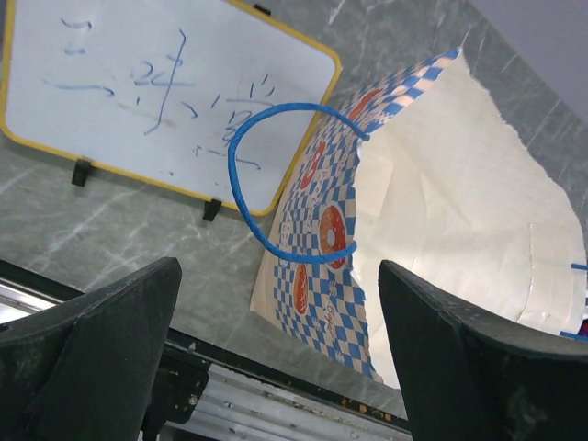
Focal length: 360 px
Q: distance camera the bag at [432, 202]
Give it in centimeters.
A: 48.1
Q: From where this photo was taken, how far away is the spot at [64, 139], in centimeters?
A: 36.8
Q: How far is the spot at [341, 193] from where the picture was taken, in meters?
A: 0.257
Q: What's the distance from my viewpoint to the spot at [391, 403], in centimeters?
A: 58.8
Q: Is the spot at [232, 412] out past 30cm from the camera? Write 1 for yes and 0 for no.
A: 1
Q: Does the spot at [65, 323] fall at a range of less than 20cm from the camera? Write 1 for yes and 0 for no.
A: 1
